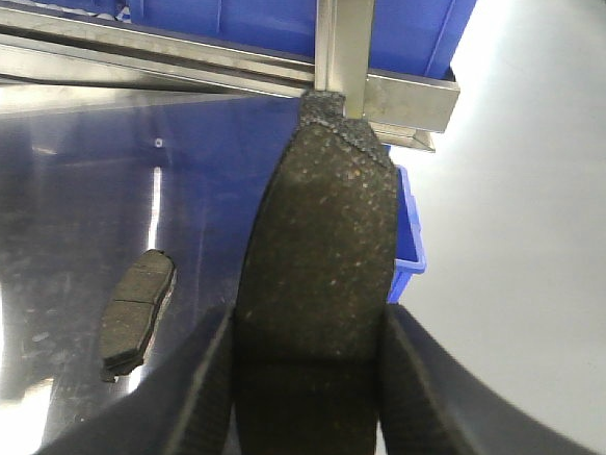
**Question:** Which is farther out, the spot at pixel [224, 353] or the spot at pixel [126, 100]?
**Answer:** the spot at pixel [126, 100]

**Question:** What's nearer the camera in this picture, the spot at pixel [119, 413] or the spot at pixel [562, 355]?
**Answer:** the spot at pixel [119, 413]

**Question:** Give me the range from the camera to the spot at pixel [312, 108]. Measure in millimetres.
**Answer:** roughly 122 mm

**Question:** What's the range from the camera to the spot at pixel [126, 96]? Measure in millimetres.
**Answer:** roughly 622 mm

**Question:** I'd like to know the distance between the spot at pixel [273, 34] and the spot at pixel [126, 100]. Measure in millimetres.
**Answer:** roughly 215 mm

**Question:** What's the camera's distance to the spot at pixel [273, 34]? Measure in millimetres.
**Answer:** roughly 688 mm

